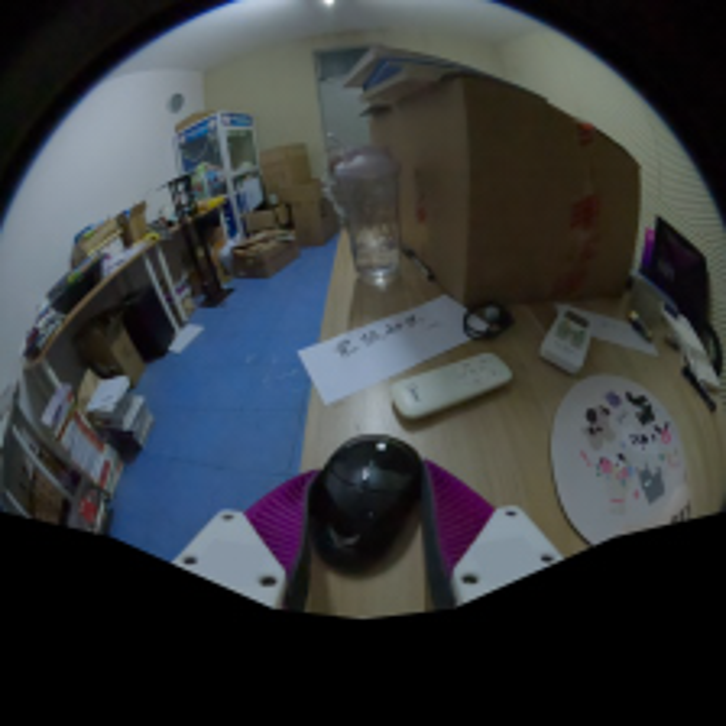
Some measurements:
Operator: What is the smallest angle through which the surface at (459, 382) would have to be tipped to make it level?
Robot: 1°
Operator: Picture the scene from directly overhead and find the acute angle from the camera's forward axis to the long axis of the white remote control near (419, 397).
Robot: 78°
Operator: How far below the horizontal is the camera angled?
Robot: 42°
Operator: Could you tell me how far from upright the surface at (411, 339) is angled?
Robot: 89°
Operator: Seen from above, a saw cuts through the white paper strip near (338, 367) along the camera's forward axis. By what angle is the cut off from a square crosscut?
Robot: 27°
